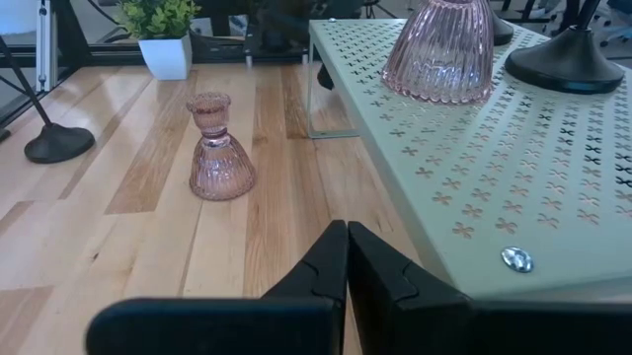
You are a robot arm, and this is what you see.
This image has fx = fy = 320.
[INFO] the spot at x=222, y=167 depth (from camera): 31 cm
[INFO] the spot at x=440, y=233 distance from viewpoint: 11 cm
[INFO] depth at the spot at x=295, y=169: 36 cm
